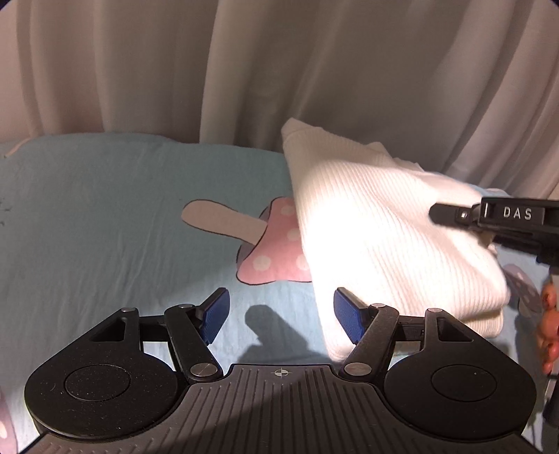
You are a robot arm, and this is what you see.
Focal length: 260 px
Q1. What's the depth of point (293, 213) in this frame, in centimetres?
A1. Its depth is about 24.5 cm.

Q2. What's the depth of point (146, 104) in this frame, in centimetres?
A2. Its depth is about 32.1 cm.

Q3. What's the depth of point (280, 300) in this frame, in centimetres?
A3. Its depth is about 18.5 cm.

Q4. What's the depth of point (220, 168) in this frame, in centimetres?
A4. Its depth is about 28.9 cm.

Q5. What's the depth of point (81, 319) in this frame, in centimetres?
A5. Its depth is about 14.4 cm.

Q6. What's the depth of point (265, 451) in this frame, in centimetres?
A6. Its depth is about 3.5 cm.

